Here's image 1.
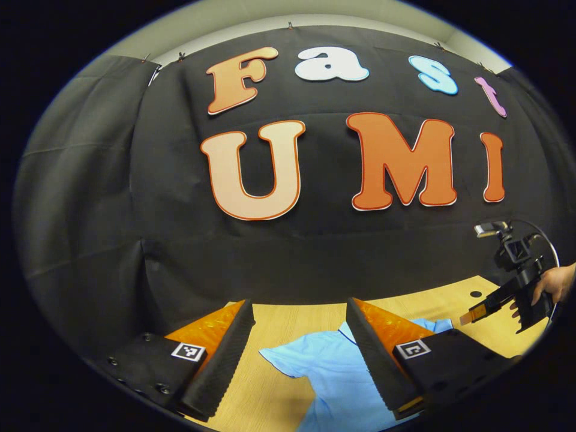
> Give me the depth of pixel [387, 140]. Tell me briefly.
Around 450 mm.
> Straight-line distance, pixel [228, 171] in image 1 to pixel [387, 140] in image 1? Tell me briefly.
That's roughly 486 mm.
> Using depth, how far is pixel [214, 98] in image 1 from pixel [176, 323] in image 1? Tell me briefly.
Just about 948 mm.
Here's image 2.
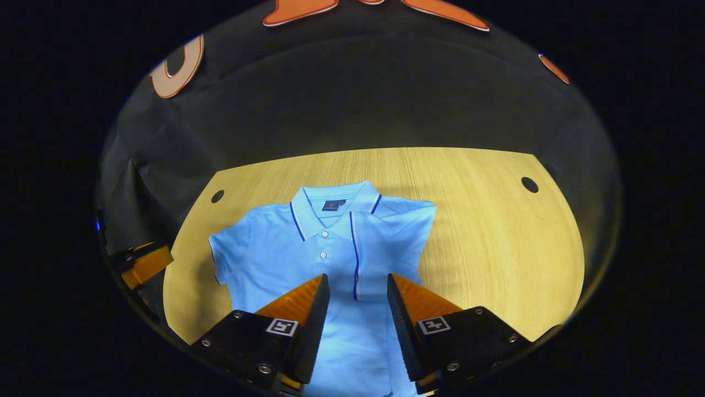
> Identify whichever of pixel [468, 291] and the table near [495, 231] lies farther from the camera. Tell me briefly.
Probably the table near [495, 231].
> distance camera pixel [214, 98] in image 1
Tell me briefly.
I'd estimate 502 mm.
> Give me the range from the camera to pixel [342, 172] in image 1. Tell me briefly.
Around 513 mm.
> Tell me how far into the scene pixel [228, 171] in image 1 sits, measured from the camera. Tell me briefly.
It's about 565 mm away.
